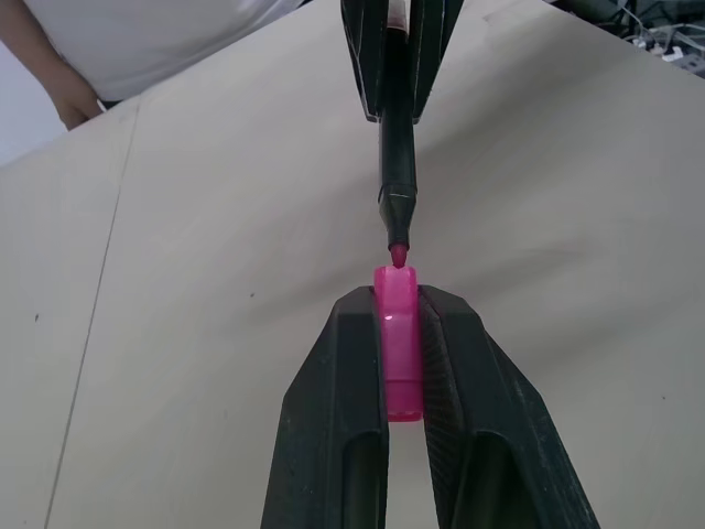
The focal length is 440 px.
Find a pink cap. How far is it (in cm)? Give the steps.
Pixel: (397, 347)
Opposite edges: (394, 266), (404, 421)
Apparent size = sqrt((404 - 394)^2 + (421 - 266)^2) = 155 px
Actual size ≈ 3.2 cm
Distance = focal length * actual size / apparent size = 440 * 3.2 / 155 = 9.1 cm
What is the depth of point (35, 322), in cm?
31.0
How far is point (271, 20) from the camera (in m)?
0.58
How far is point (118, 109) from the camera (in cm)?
58.1
